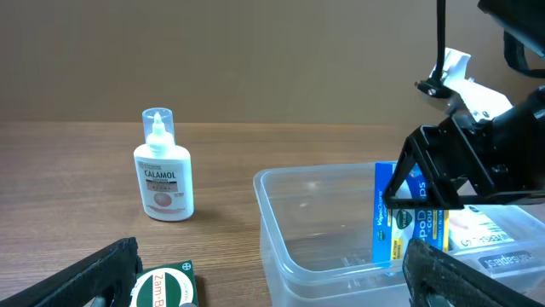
Gripper shoves the white Calamol bottle @ 162,158 sideways, camera view: which way does it go, left or right?

Left.

With columns numbered from the left edge, is the column shift that would bring the white Calamol bottle @ 162,158 to the centre positive or negative?

Positive.

